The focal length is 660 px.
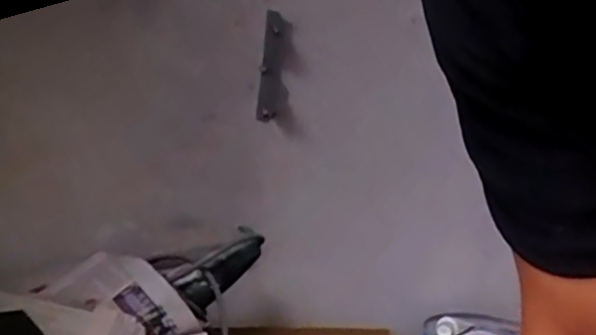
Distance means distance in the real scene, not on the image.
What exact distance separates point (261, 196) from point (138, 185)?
21.0 cm

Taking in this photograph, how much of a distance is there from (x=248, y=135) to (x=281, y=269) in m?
0.229

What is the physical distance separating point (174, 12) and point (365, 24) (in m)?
0.383

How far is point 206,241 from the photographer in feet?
3.479

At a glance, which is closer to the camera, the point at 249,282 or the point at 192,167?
the point at 192,167

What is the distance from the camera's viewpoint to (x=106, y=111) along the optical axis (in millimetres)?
747

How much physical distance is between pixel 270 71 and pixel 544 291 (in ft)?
2.563

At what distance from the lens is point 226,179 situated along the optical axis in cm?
100.6

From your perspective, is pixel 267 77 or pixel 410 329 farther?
pixel 410 329

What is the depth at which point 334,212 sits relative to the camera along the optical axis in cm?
115.3

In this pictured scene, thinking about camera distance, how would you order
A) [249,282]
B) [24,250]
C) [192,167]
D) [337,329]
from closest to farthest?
[24,250]
[192,167]
[249,282]
[337,329]

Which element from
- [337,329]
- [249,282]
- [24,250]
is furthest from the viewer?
[337,329]

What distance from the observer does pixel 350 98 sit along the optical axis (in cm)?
114.6

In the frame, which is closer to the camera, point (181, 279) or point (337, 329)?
point (181, 279)

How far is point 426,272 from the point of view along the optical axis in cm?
124.3

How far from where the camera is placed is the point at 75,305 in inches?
30.09

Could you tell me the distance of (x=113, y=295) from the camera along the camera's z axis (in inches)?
31.58

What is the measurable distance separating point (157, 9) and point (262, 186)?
0.352 metres

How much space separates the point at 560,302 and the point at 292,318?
81.7 centimetres

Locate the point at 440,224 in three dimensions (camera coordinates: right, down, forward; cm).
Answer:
(26.9, 10.8, 124.8)

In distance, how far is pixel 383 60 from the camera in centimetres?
116.5

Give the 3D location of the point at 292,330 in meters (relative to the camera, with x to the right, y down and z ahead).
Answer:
(-0.009, 0.270, 1.091)

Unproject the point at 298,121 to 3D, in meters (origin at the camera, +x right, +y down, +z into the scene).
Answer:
(0.001, -0.077, 1.098)
